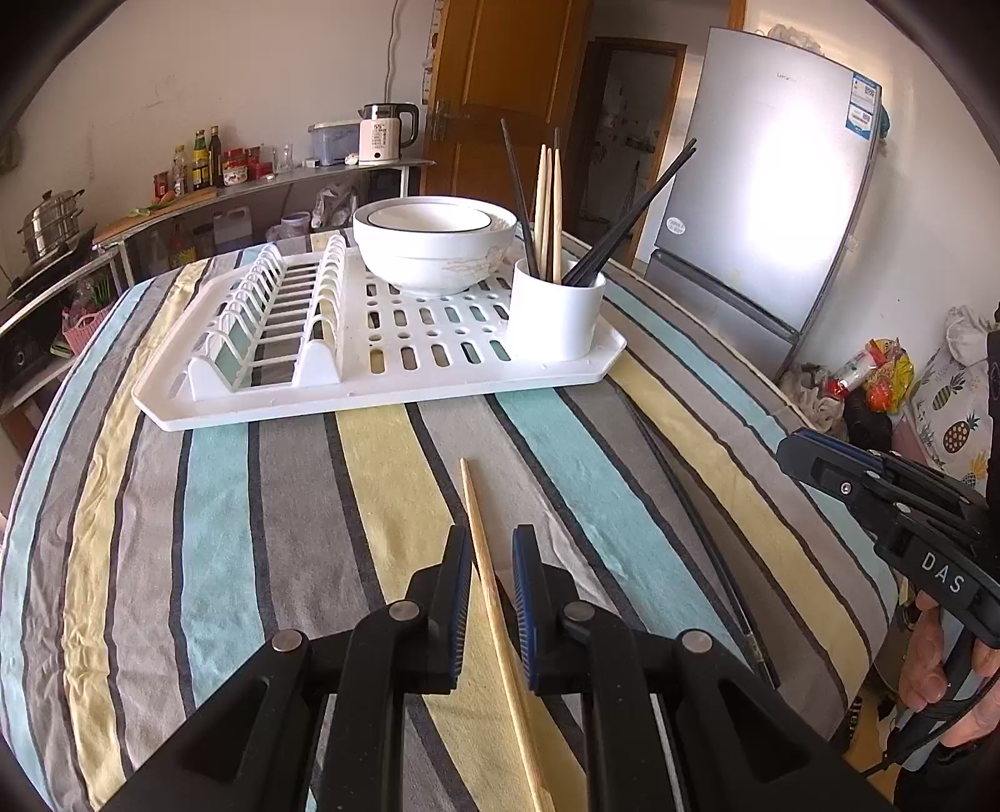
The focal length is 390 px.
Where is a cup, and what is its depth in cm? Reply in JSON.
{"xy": [554, 320], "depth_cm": 25.6}
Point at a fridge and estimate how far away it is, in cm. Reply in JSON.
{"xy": [762, 210], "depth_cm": 64.4}
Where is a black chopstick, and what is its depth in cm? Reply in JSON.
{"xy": [525, 232], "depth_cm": 27.0}
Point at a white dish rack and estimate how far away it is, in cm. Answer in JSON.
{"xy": [349, 342], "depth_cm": 27.1}
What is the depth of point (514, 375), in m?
0.26
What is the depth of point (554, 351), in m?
0.27
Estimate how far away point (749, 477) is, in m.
0.24
